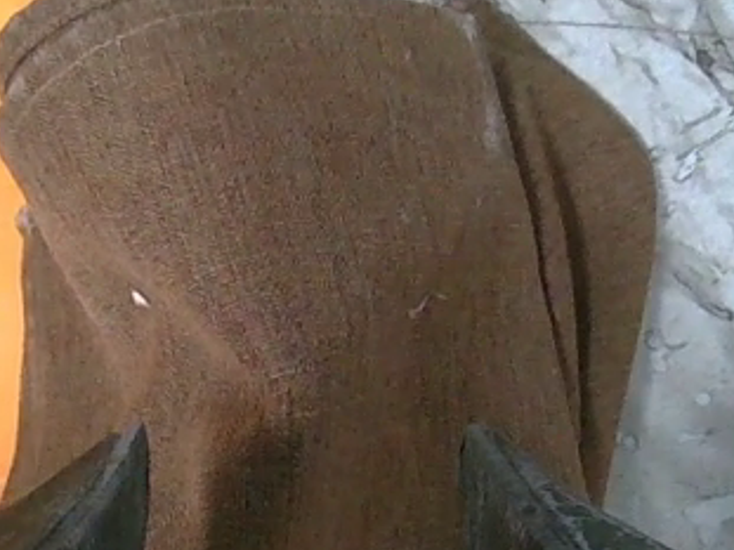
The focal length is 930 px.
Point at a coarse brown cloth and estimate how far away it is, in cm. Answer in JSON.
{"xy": [336, 227], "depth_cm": 18.6}
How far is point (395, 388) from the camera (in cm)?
19.3
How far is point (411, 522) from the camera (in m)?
0.193
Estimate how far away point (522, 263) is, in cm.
23.0
